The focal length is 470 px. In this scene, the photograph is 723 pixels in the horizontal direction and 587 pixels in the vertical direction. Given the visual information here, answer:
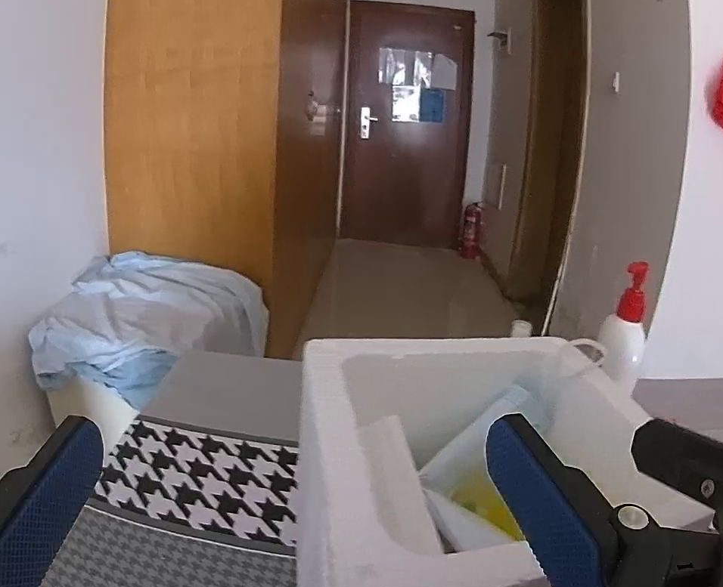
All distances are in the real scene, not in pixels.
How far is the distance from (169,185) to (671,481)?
1468mm

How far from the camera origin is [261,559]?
289 millimetres

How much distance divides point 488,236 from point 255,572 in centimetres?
349.9

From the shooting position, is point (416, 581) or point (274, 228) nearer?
point (416, 581)

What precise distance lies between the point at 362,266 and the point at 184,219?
2.007 metres

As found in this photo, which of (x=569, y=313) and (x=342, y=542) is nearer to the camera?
(x=342, y=542)

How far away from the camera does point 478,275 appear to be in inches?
131.45

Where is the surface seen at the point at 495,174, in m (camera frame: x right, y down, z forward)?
(1.043, -0.894, 3.380)

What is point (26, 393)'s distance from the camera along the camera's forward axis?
101.6cm

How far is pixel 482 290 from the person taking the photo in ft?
10.020

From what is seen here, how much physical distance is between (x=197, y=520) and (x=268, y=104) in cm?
119.7

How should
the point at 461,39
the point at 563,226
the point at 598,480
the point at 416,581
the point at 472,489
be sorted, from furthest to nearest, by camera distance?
the point at 461,39 → the point at 563,226 → the point at 472,489 → the point at 598,480 → the point at 416,581

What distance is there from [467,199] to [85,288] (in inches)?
126.23

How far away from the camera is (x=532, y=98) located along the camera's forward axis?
2.527 meters

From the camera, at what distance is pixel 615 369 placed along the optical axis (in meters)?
0.375

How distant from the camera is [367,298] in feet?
9.086

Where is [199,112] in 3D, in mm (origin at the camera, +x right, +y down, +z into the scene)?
(-474, -548, 1261)

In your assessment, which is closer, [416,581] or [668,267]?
[416,581]

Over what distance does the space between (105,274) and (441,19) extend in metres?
3.294

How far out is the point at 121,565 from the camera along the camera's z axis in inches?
10.03

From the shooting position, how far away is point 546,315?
233.0cm

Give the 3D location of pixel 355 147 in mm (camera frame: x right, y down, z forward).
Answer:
(-27, -1188, 3683)

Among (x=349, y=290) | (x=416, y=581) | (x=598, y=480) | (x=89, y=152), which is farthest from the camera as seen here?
(x=349, y=290)
